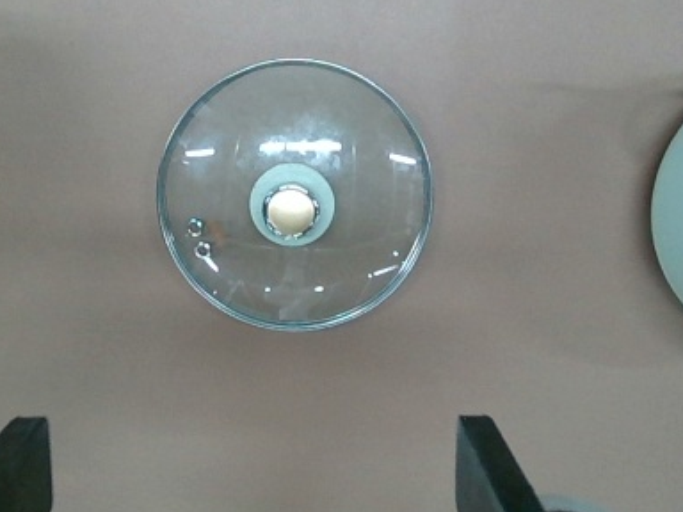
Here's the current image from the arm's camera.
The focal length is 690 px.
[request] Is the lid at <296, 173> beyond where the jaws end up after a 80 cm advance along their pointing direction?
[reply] No.
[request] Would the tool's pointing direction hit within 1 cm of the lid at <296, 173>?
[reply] No.
